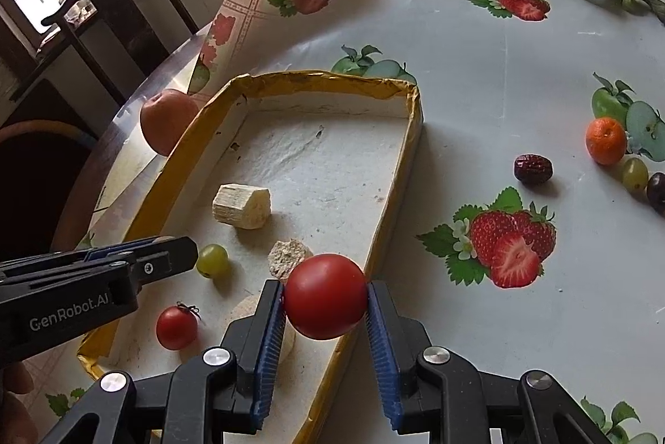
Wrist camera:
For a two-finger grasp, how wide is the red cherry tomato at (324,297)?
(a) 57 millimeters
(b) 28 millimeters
(b)
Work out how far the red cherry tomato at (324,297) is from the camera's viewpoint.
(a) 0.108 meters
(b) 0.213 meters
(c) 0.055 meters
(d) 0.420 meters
(a)
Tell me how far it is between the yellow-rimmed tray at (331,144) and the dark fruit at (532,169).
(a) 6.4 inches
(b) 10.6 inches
(a)
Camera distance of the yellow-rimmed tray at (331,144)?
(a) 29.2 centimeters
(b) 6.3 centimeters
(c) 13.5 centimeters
(a)
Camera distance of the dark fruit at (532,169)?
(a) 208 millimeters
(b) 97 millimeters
(a)
